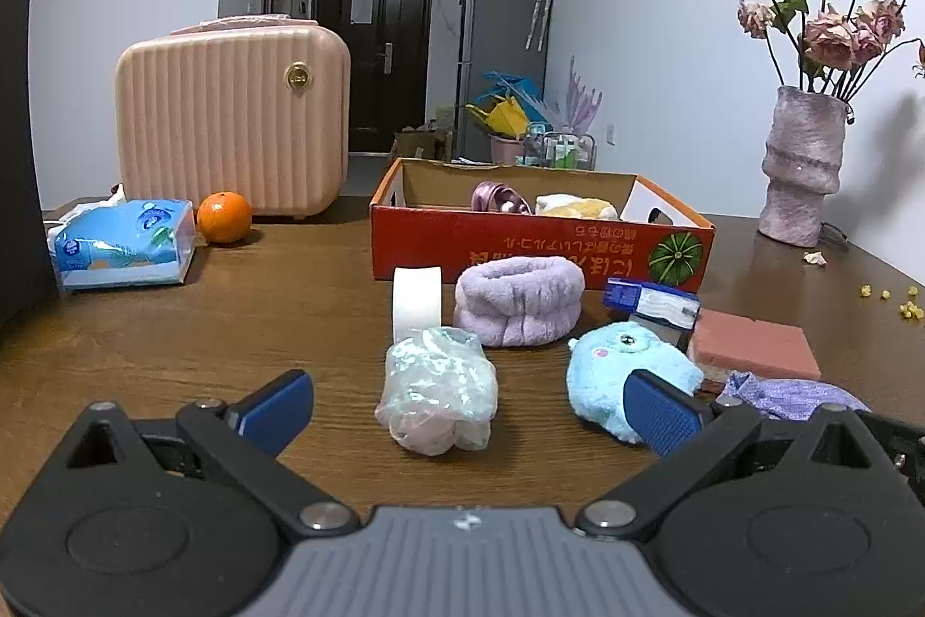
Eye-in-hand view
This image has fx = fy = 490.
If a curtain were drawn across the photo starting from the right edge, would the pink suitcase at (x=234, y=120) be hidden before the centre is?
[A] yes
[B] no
B
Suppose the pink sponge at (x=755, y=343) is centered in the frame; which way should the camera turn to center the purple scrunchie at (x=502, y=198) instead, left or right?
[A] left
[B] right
A
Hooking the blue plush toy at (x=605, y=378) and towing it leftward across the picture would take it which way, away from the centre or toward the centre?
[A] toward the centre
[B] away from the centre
A
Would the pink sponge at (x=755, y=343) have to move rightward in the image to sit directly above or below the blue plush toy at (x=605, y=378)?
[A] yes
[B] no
B
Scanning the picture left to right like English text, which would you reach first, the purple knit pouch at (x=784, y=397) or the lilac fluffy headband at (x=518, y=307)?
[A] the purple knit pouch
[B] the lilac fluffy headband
B
